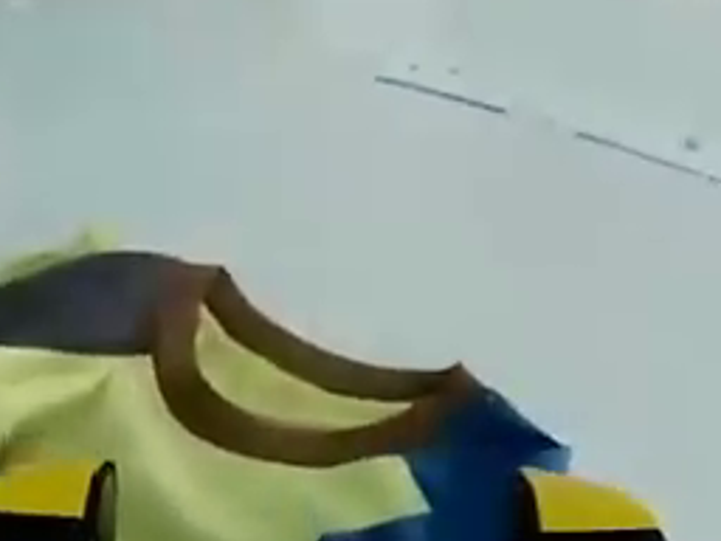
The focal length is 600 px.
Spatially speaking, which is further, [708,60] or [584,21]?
[584,21]

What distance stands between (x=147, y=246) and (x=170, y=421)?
0.131m

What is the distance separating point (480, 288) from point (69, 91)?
0.450 meters

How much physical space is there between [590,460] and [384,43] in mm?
446

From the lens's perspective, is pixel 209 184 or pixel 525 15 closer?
pixel 209 184

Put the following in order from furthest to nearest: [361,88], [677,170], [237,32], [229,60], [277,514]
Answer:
[237,32]
[229,60]
[361,88]
[677,170]
[277,514]

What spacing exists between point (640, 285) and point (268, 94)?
12.65 inches

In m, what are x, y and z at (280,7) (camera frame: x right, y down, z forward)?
(-0.094, -0.319, 0.669)

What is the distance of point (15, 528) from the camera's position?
0.255ft

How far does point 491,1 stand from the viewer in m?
0.632

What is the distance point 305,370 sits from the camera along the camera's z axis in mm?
241

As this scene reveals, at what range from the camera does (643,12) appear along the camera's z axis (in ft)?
1.968

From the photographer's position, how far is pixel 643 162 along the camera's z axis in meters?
0.352

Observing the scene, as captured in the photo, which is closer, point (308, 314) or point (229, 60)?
point (308, 314)

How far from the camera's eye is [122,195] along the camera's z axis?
0.355 meters

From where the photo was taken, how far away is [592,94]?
0.429 m

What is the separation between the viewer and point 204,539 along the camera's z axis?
16.7 cm

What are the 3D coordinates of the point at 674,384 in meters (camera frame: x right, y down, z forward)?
(0.130, 0.050, 0.221)

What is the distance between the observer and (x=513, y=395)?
0.227 meters

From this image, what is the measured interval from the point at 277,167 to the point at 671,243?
0.240 metres

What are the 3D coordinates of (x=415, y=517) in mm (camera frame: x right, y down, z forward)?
(18, 77, 174)

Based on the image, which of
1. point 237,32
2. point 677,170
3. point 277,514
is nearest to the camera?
point 277,514

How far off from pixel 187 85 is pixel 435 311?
1.117 ft
